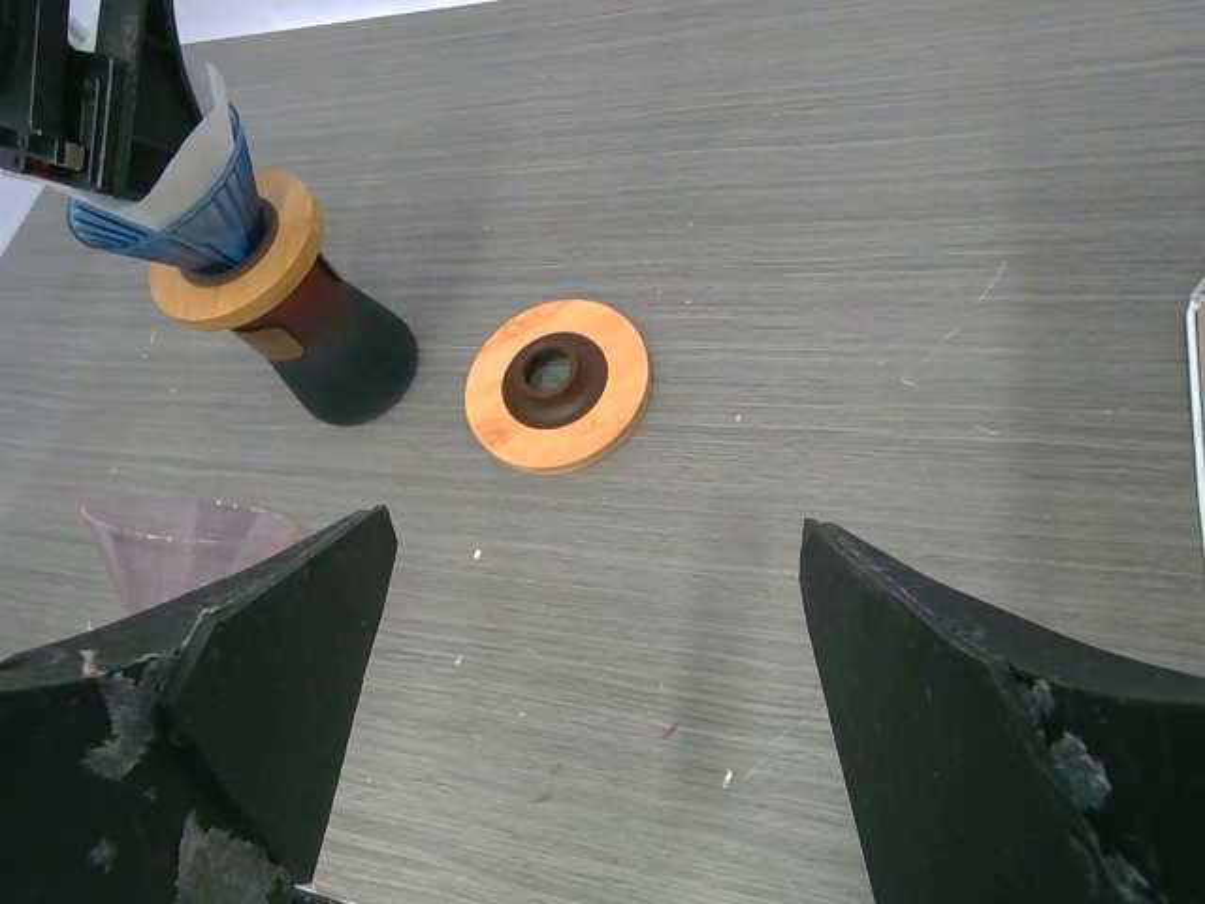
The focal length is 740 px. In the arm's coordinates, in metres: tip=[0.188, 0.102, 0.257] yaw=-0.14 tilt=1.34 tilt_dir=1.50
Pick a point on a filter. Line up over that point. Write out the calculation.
Filter: at (215, 234)
Going straight down, the gripper lands at: (742, 700)
Error right in the picture ≈ -0.210 m
Error up in the picture ≈ 0.196 m
Picture right, in the arm's axes = (cos(yaw), sin(yaw)) = (cos(-0.14), sin(-0.14)) = (0.990, -0.140)
Picture up, in the arm's axes = (-sin(yaw), cos(yaw)) = (0.140, 0.990)
Move = error right * picture right + error up * picture up = -0.210 * (0.990, -0.140) + 0.196 * (0.140, 0.990) = (-0.180, 0.223) m
New position = tip + move = (0.188, 0.102) + (-0.180, 0.223) = (0.008, 0.325) m
Length of the move = sqrt((-0.180)^2 + 0.223^2) = 0.287 m
Lined up to begin with (within 0.02 m)? 0.287 >= 0.02, so no
